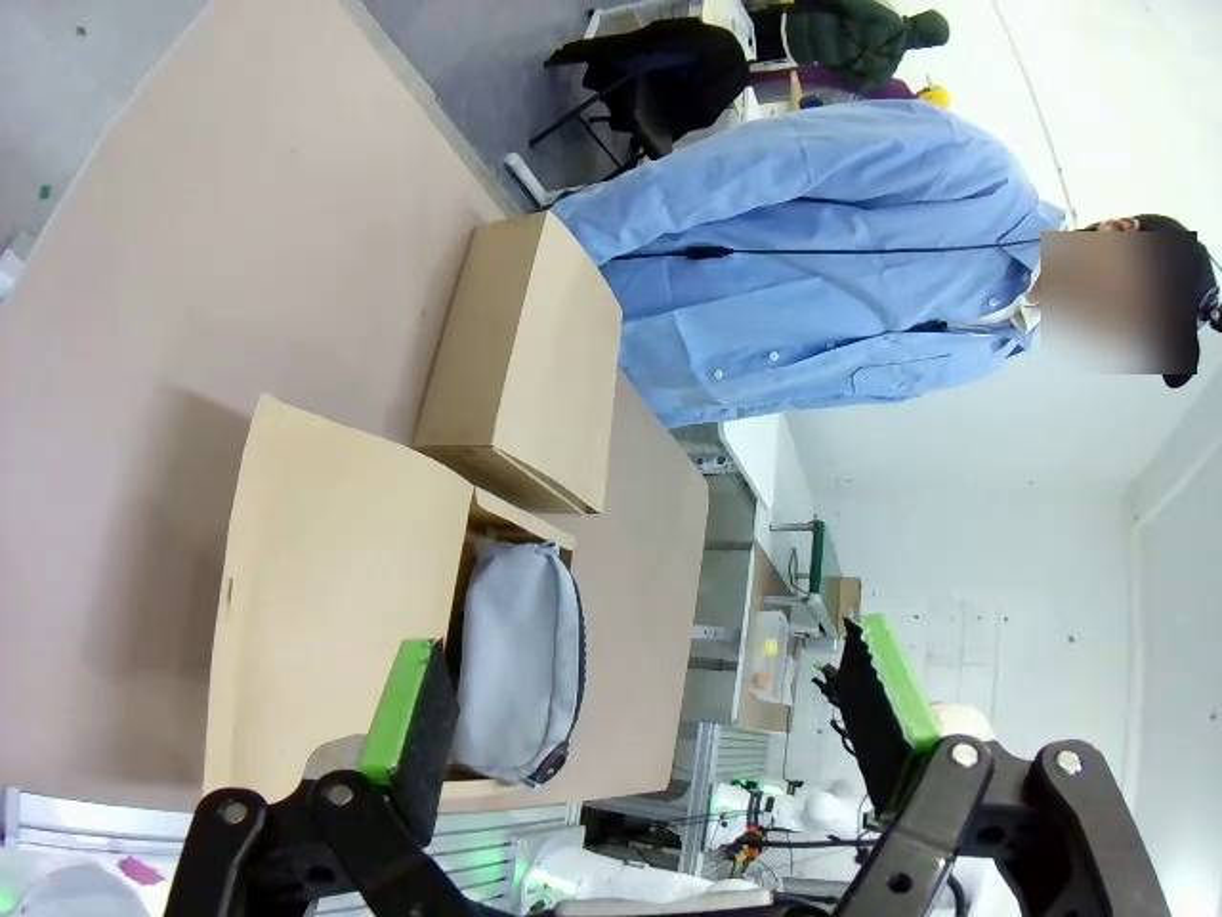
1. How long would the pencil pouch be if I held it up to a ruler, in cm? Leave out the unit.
21.3
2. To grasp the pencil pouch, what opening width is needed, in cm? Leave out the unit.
10.6
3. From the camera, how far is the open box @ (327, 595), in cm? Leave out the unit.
39.3
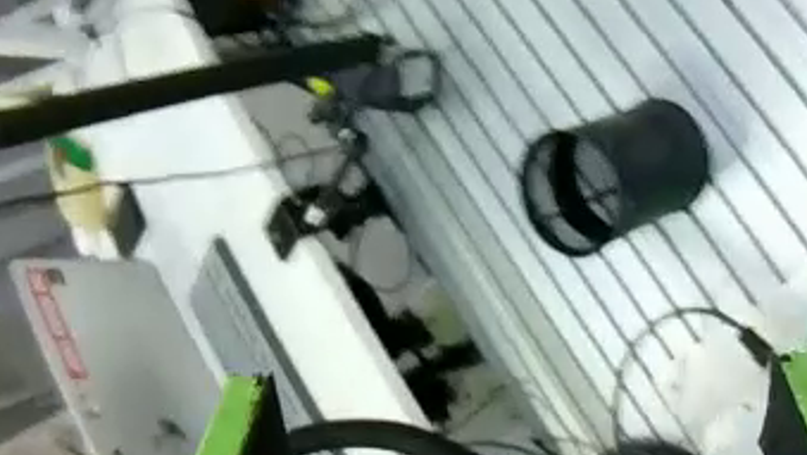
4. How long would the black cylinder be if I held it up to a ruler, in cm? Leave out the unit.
12.6
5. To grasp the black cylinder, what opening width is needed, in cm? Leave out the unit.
7.1
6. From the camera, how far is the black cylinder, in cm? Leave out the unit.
50.3
